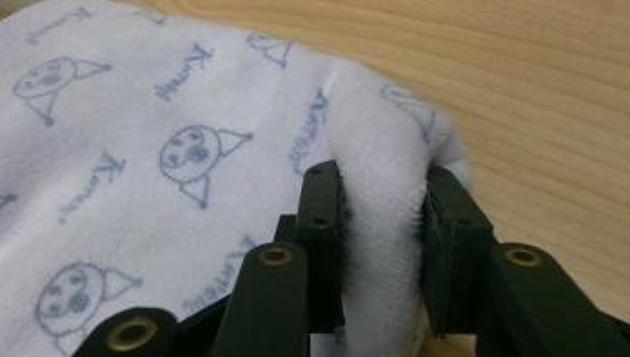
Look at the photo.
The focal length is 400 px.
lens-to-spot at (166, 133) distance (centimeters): 11.1
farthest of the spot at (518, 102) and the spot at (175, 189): spot at (518, 102)
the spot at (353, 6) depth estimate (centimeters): 16.3
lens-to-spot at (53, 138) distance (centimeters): 11.7
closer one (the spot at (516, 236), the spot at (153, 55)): spot at (516, 236)
